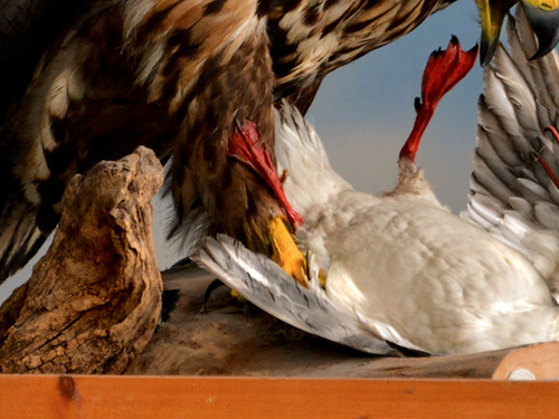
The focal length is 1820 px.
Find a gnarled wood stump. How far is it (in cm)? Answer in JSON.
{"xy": [88, 281], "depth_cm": 176.3}
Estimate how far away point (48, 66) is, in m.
2.05
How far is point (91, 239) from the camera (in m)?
1.75
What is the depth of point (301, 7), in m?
1.97
